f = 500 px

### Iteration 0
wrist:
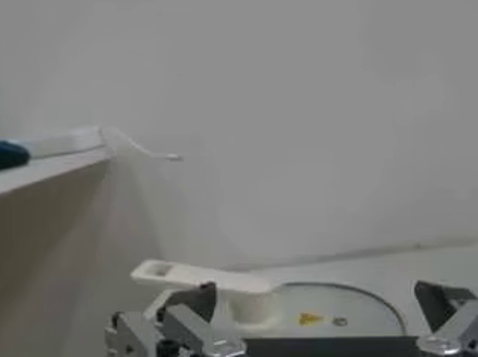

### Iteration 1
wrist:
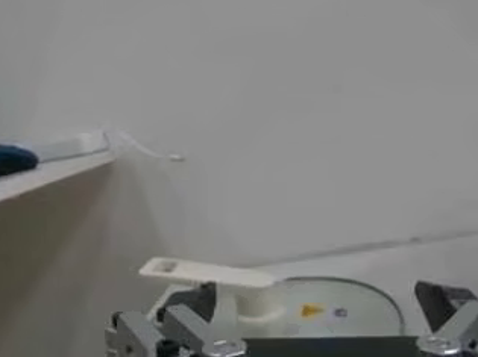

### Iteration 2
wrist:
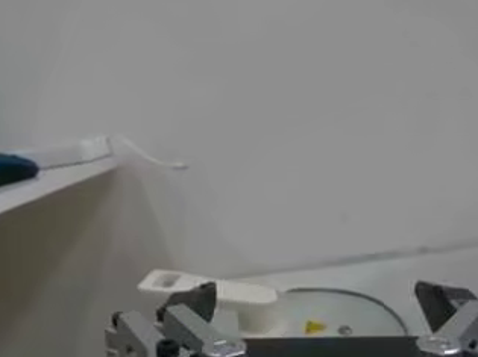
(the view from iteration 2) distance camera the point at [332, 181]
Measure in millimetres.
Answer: Around 701 mm.
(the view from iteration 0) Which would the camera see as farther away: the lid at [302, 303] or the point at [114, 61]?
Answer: The point at [114, 61] sits farther back.
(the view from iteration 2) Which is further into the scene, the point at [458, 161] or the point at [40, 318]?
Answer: The point at [40, 318] lies farther out.
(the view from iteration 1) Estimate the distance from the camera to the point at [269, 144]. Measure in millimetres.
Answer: Its depth is about 724 mm.
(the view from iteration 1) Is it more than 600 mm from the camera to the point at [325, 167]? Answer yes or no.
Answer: yes
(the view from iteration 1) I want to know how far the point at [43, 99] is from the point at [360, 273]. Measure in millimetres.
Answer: The distance is about 522 mm.
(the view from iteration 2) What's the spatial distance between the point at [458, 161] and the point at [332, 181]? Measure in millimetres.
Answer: Estimated: 176 mm.
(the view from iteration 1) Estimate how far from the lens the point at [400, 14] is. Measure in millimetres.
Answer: That's 665 mm.
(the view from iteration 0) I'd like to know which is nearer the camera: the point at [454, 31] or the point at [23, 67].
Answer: The point at [454, 31], I think.
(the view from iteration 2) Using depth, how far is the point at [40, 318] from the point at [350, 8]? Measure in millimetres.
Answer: Close to 671 mm.
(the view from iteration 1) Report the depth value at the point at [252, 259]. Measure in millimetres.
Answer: The camera is 759 mm from the point at [252, 259].
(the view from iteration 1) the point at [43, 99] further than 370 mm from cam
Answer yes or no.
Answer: yes
